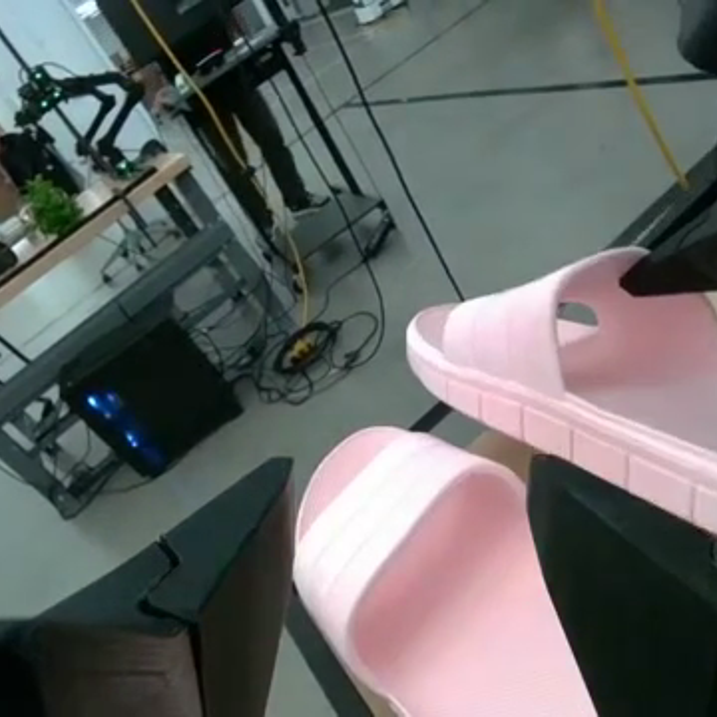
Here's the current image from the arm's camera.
approach-axis distance from the fingertips to the flat pink slide seen at (401, 568)	4.0 inches.
